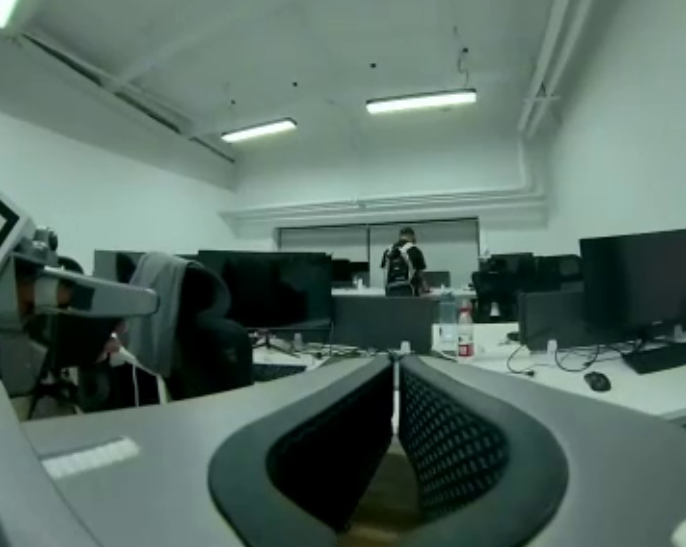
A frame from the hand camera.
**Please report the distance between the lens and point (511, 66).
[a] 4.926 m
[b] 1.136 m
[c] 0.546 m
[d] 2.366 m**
[d] 2.366 m

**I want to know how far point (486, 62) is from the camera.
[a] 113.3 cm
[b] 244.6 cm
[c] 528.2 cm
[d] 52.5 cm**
[b] 244.6 cm

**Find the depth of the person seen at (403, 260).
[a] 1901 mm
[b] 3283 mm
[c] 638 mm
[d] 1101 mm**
[b] 3283 mm

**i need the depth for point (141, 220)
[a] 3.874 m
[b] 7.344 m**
[a] 3.874 m

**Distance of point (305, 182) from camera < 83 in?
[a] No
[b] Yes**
[a] No

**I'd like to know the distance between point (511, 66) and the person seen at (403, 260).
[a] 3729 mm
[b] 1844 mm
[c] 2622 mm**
[c] 2622 mm

